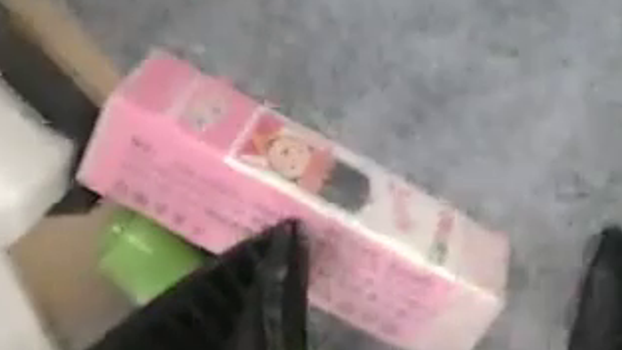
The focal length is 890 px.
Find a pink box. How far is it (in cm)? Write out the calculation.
Pixel: (185, 152)
Opposite edges: (106, 108), (497, 312)
Size in pixels = √((497 − 106)² + (312 − 108)²) = 441 px
Real size ≈ 5.9 cm
Distance from the camera = focal length × real size ÷ size in pixels = 890 × 5.9 ÷ 441 = 11.9 cm
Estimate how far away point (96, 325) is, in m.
0.153
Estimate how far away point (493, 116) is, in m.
0.119
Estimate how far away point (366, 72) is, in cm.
12.0
